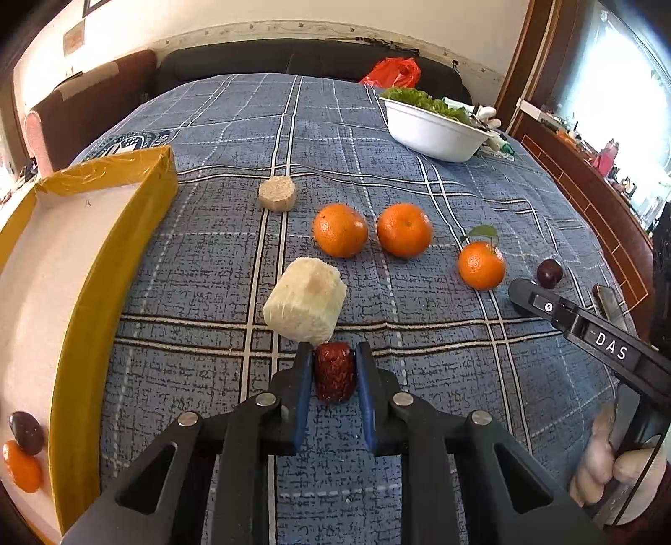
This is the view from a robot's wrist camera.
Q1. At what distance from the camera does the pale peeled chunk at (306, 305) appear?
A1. Roughly 0.107m from the viewpoint.

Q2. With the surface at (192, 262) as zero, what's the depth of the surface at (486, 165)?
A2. Around 0.133m deeper.

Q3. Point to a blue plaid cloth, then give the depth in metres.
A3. (420, 377), 0.129m

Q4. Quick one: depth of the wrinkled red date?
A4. It's 0.109m away.

